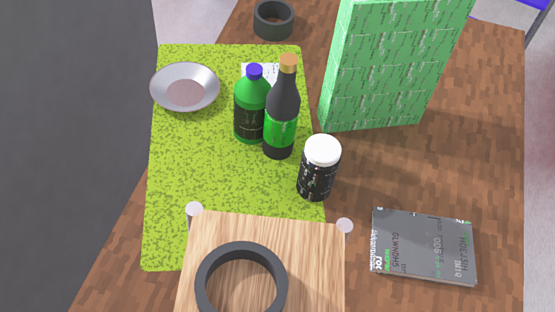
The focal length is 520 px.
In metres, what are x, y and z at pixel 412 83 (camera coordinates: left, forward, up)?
(-0.249, 0.959, 0.135)

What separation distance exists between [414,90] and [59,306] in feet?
3.90

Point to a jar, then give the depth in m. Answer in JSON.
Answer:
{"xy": [318, 167], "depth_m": 0.847}

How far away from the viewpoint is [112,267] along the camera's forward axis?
2.732ft

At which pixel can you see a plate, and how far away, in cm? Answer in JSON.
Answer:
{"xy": [184, 86], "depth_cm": 107.2}

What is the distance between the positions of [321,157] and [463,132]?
1.279ft

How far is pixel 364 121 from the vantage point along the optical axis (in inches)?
40.37

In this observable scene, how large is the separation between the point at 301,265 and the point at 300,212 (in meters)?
0.34

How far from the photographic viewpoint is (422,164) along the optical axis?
1.01 metres

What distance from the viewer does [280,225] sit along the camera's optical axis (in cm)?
60.5

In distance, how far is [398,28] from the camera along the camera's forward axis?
840 mm

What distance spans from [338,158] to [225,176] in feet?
0.74

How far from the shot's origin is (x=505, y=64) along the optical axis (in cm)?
119.9

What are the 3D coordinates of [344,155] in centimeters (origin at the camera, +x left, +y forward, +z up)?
(-13.0, 100.5, 0.1)

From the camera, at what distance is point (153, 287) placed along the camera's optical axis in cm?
81.8

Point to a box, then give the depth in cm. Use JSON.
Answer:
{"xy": [390, 52], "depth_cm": 88.1}

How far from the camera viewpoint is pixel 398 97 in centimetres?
98.7

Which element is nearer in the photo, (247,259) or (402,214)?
(247,259)
